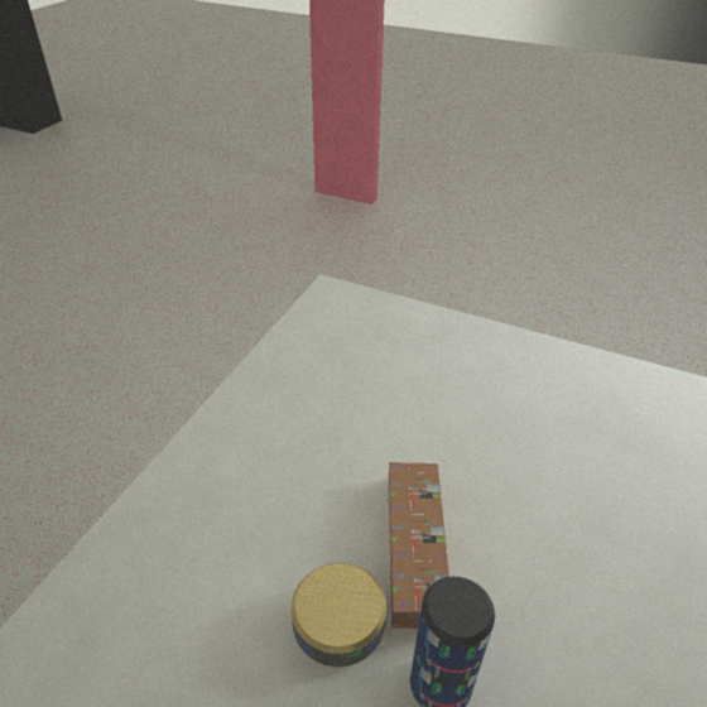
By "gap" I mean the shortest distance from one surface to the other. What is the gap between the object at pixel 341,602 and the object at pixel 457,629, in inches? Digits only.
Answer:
1.4
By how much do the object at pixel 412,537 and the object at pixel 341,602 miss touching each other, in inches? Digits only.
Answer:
0.2
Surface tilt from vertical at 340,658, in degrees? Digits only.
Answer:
1
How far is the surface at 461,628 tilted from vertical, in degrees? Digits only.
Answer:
90
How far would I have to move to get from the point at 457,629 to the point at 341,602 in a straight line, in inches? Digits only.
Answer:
5.8
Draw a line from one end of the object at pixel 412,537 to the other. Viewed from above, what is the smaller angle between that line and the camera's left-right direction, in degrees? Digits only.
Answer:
89
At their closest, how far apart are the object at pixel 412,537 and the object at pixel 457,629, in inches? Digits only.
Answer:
0.9
